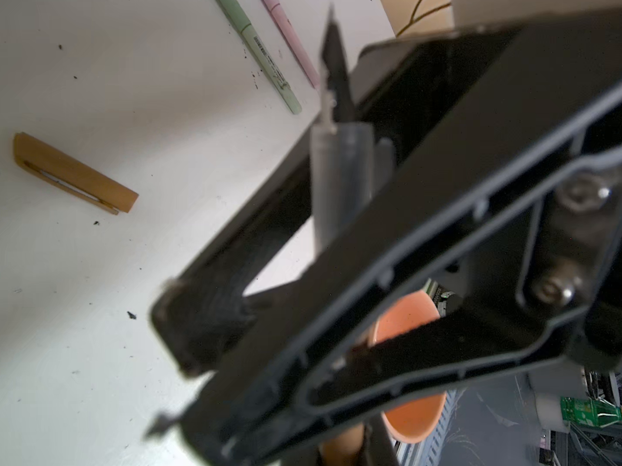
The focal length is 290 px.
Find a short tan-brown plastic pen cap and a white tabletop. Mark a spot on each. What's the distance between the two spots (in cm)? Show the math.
Short tan-brown plastic pen cap: pixel (75, 172), depth ≈ 16.3 cm
White tabletop: pixel (37, 303), depth ≈ 15.1 cm
Offset in the image plane ≈ 6.7 cm
Depth offset = 16.3 − 15.1 = 1.2 cm
Distance = √(offset in the image plane² + depth offset²) = √(6.7² + 1.2²) = 6.8 cm
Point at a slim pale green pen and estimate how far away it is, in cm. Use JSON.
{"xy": [255, 47], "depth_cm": 27.0}
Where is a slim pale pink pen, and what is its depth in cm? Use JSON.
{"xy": [285, 32], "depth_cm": 30.5}
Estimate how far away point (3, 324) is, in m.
0.142
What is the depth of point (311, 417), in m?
0.046
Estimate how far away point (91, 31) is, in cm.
18.8
